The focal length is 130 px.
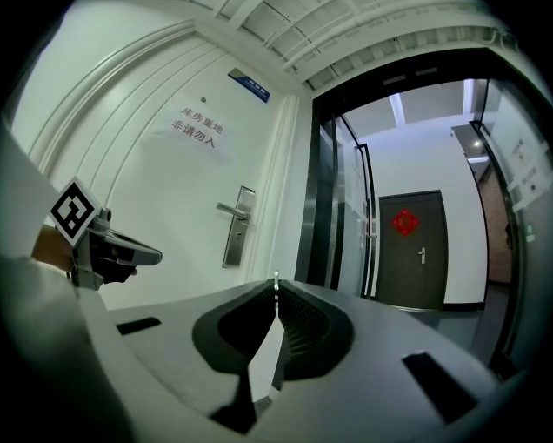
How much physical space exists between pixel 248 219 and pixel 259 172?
236 mm

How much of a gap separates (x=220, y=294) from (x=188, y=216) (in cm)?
42.2

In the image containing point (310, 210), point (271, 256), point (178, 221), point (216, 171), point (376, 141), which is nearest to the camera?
point (178, 221)

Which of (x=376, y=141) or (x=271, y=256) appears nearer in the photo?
(x=271, y=256)

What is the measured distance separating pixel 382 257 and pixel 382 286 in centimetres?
60.6

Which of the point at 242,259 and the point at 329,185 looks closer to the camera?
the point at 242,259

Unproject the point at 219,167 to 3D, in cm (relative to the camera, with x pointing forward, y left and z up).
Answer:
(47.6, 22.8, 21.4)

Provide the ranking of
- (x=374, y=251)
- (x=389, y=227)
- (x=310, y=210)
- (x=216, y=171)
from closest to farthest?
1. (x=216, y=171)
2. (x=310, y=210)
3. (x=374, y=251)
4. (x=389, y=227)

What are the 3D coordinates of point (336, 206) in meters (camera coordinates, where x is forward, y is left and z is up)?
(0.752, -0.361, 0.089)

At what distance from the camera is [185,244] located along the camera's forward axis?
1.281ft

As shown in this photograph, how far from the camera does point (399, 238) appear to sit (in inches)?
82.01

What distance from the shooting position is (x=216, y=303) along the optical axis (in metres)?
0.069

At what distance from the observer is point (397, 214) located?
7.245 feet

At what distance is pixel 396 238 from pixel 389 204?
2.498 feet

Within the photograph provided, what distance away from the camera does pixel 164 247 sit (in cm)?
34.2

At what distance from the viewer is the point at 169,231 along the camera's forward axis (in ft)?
1.179

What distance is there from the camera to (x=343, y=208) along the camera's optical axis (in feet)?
2.629

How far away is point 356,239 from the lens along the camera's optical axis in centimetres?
94.4

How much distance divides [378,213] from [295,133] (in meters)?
2.835

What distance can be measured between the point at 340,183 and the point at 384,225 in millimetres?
2500

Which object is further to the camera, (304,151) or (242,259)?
(304,151)

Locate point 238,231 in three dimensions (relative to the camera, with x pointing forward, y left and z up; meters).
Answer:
(0.509, 0.150, -0.042)

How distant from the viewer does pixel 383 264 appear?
2.179m
